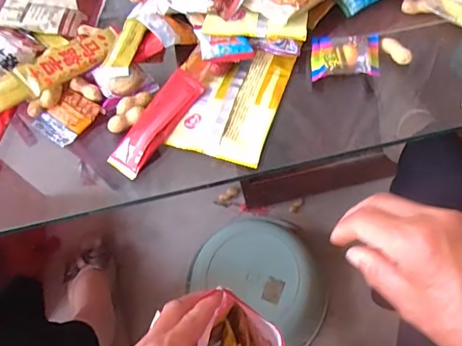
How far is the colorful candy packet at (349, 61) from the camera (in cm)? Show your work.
Opposite edges: (310, 60), (379, 56)
Physical size ≈ 6.7 cm
Apparent size = √((379 − 310)² + (60 − 56)²) = 69 px
Focal length ≈ 430 px
Distance from the camera = focal length × physical size ÷ apparent size = 430 × 6.7 ÷ 69 = 41.8 cm
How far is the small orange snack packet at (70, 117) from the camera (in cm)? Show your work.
Opposite edges: (47, 138), (87, 98)
Physical size ≈ 5.3 cm
Apparent size = √((87 − 47)² + (138 − 98)²) = 57 px
Distance from the camera = focal length × physical size ÷ apparent size = 430 × 5.3 ÷ 57 = 40.0 cm
